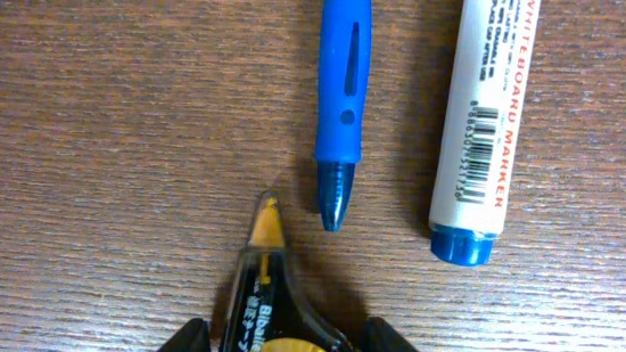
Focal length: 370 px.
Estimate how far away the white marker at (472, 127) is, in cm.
7.7
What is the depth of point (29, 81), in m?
0.10
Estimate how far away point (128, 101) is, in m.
0.10
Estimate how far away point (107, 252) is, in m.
0.10
